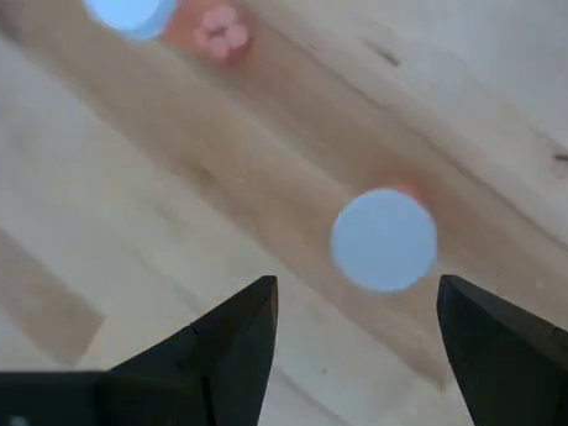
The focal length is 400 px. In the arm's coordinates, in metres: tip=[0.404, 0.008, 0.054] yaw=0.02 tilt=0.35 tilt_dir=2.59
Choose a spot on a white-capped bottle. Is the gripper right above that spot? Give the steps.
White-capped bottle: pixel (383, 241)
Spot straight below the gripper: (362, 290)
Offset right in the image ≈ 0.005 m
Offset up in the image ≈ 0.015 m
Image right, in the arm's axes = (cos(yaw), sin(yaw)) = (cos(0.02), sin(0.02)) = (1.000, 0.020)
Image up, in the arm's axes = (-sin(yaw), cos(yaw)) = (-0.020, 1.000)
Move = offset right * image right + offset up * image up = 0.005 * (1.000, 0.020) + 0.015 * (-0.020, 1.000) = (0.005, 0.015) m
Target = tip + move = (0.404, 0.008) + (0.005, 0.015) = (0.409, 0.023) m
Distance to move = sqrt(0.005^2 + 0.015^2) = 0.016 m
Lined up (within 0.02 m)? 0.016 < 0.02, so yes
